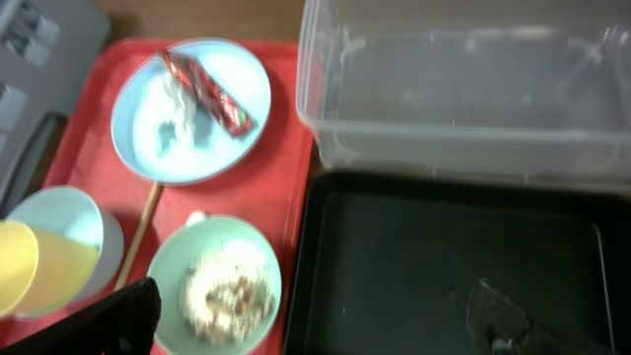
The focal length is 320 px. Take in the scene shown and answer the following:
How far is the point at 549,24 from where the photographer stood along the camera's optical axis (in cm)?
32.7

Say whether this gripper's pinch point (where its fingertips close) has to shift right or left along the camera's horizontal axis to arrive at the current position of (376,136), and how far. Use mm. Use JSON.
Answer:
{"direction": "right", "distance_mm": 49}

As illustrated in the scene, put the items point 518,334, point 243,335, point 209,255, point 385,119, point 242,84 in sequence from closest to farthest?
1. point 518,334
2. point 243,335
3. point 209,255
4. point 385,119
5. point 242,84

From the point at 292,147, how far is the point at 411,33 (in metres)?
0.189

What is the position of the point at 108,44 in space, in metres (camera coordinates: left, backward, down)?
(0.281, -0.437, -0.182)

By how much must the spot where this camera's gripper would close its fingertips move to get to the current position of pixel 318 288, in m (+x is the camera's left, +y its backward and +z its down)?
(-0.006, -0.202, 0.069)

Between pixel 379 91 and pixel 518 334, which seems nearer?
pixel 518 334

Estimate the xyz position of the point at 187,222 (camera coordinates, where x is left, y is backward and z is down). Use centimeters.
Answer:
(12.9, -33.1, 4.7)

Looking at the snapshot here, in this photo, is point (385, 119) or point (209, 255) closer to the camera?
point (209, 255)

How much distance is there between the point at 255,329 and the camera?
0.282 m

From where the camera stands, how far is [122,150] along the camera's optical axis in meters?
0.348

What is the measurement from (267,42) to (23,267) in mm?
334

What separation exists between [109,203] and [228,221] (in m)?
0.169

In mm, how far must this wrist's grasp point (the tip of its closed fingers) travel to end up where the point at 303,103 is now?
178

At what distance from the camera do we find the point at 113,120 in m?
0.359

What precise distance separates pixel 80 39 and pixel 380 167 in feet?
1.355

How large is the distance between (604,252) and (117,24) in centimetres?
62.2

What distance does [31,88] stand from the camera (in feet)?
1.175

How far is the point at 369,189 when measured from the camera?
1.032 ft

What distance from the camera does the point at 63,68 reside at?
39.1cm

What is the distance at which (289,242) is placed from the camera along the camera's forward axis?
307 mm

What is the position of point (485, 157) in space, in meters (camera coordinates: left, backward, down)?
(-0.144, -0.265, -0.016)

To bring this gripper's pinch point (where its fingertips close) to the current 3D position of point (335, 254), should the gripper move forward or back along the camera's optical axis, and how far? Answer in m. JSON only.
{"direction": "forward", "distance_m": 0.209}

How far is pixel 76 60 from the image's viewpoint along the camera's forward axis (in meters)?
0.405

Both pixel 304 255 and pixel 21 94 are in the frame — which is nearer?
pixel 304 255

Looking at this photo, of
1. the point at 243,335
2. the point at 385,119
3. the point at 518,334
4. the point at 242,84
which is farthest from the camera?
the point at 242,84
